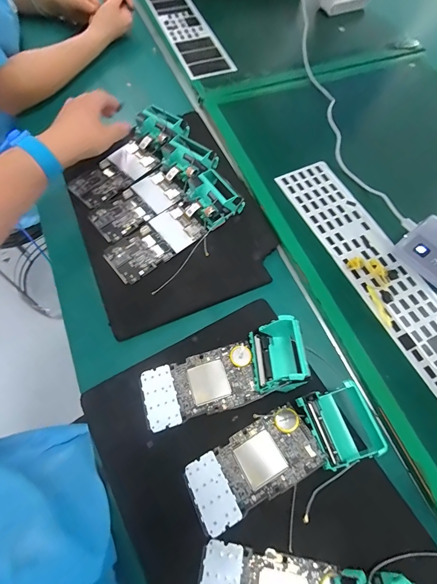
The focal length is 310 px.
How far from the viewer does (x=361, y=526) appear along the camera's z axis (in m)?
0.32

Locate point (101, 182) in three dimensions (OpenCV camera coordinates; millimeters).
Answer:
(-175, -163, 464)

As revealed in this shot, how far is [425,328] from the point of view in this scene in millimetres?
380

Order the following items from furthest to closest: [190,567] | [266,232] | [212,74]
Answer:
[212,74]
[266,232]
[190,567]

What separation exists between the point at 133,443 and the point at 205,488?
0.09m

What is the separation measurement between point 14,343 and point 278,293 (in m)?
1.01

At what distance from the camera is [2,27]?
525 mm

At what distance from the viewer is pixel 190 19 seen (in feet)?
2.07

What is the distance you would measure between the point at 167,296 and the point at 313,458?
23.7 cm

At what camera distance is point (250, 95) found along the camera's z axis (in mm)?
557

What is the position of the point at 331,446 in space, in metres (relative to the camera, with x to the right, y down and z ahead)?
(0.113, 0.154, 0.310)

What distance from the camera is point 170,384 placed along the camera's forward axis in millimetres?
347

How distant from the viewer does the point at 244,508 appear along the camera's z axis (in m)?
0.28

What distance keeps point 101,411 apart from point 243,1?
87.3 centimetres

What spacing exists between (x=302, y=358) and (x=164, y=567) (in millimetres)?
227

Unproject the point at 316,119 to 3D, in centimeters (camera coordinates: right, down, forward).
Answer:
(18.9, -33.2, 60.0)

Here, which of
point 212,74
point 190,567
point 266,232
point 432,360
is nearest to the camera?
point 190,567

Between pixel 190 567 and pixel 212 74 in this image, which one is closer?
pixel 190 567

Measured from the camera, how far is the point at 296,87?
1.869 ft

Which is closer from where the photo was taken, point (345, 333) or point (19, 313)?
point (345, 333)

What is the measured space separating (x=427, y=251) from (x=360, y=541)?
34.1 centimetres

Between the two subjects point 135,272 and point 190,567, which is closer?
point 190,567

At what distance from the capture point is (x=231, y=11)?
70.4cm
